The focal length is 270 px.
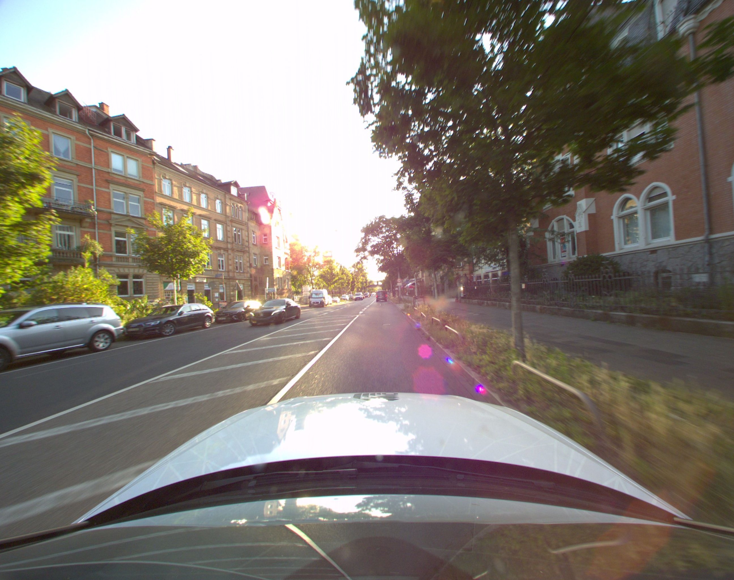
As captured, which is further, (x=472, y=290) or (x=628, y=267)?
(x=472, y=290)

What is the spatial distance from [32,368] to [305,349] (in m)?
7.06

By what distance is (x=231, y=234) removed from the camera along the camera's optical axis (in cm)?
3776

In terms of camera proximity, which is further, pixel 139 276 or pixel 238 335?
pixel 139 276

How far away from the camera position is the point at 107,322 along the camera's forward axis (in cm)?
972

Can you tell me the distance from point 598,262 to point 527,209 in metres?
11.7

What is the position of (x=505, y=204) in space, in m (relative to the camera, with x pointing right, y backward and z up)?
(2.11, -4.34, 1.31)

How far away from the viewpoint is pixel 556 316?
390 inches

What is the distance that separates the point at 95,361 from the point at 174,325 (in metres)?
5.59

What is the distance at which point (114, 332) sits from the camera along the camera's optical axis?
32.4ft

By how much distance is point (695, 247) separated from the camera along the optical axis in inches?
423

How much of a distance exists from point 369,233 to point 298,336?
27.1 m

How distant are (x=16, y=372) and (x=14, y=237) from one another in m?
4.90

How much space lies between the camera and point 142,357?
7.84 metres

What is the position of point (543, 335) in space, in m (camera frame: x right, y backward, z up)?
(4.45, -7.12, -1.20)

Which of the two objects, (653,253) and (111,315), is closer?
(111,315)

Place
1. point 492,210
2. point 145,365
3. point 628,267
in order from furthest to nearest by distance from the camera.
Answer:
1. point 628,267
2. point 145,365
3. point 492,210

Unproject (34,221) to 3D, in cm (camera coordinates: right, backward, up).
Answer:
(-1143, -929, 223)

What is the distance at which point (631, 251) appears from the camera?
527 inches

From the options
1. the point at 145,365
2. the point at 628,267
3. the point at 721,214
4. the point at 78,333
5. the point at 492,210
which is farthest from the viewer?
the point at 628,267

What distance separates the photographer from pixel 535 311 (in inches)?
454

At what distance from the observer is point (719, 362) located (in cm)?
401

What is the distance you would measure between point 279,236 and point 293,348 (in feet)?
146
